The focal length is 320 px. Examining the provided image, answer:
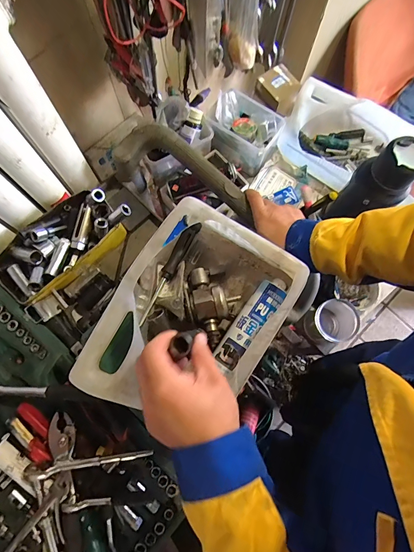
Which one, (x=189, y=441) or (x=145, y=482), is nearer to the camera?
(x=189, y=441)

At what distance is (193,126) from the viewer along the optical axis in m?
0.683

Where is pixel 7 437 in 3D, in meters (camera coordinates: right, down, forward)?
(-0.319, 0.259, 0.517)

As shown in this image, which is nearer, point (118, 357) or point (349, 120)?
point (118, 357)

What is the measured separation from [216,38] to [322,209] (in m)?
0.345

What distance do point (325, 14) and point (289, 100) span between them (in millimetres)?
594

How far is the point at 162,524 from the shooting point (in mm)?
523

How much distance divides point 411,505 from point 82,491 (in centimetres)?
51.5

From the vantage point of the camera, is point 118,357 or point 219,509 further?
point 118,357

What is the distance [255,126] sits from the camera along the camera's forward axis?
697mm

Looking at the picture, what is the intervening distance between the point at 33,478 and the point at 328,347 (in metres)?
0.574

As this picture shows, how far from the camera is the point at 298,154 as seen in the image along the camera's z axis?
2.382 feet

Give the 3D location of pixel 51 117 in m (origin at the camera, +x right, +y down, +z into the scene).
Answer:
(-0.256, -0.261, 0.530)

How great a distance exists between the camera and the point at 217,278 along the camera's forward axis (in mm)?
494

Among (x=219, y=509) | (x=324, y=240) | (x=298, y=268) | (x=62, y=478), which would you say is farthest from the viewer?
(x=62, y=478)

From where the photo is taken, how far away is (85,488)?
52.7 centimetres

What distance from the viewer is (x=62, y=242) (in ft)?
2.048

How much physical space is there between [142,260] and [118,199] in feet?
1.033

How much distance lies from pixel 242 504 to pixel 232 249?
331mm

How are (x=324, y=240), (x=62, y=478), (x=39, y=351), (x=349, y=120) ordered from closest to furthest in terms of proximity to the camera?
(x=324, y=240), (x=62, y=478), (x=39, y=351), (x=349, y=120)

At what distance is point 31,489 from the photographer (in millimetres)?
503

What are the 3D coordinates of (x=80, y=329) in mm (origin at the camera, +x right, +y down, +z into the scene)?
(-242, 103, 620)

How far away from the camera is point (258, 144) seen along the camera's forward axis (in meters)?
0.699
